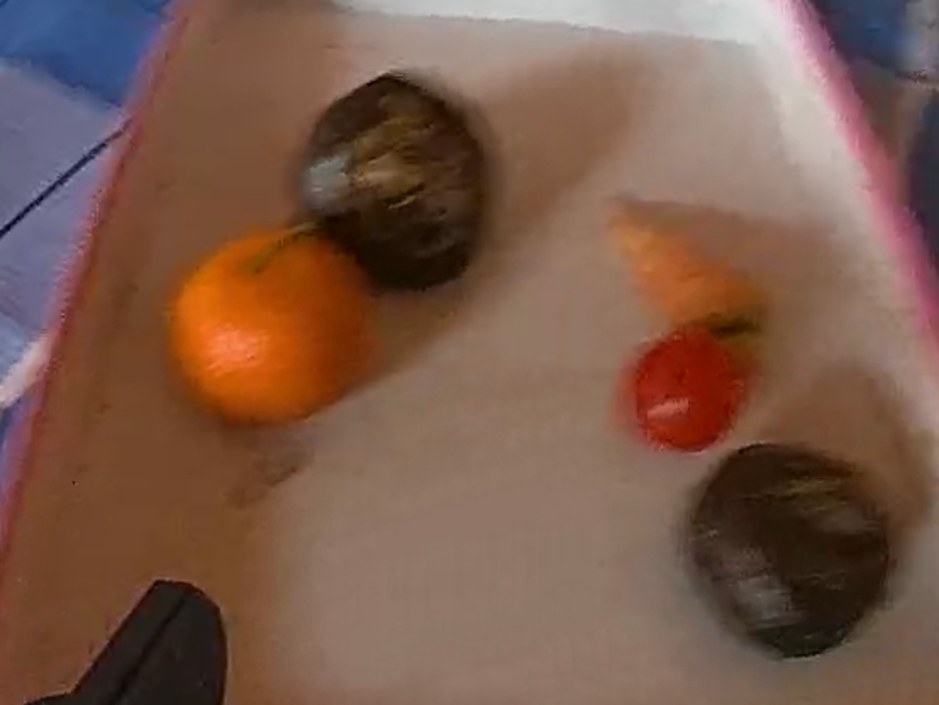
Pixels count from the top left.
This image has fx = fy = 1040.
Prompt: To put the tray at (763,139) dead centre, is aiming the camera a bit more to the left the correct fix?
Response: no

Prompt: If a hand at the photo's centre retreats from the red fruit at (688,390), does it go left or right?
Response: left

